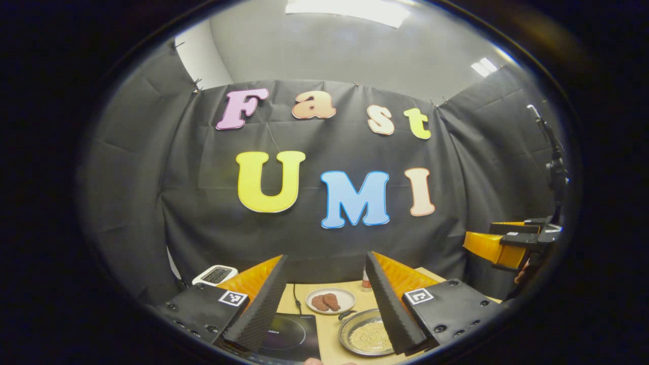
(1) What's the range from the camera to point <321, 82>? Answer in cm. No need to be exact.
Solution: Point <321, 82> sits about 112 cm away.
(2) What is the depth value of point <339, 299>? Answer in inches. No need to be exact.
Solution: 22 in from the camera.
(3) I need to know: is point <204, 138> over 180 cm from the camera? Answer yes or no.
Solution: no
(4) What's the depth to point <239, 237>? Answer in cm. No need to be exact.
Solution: Around 71 cm.
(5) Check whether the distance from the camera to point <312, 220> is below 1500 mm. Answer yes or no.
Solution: yes
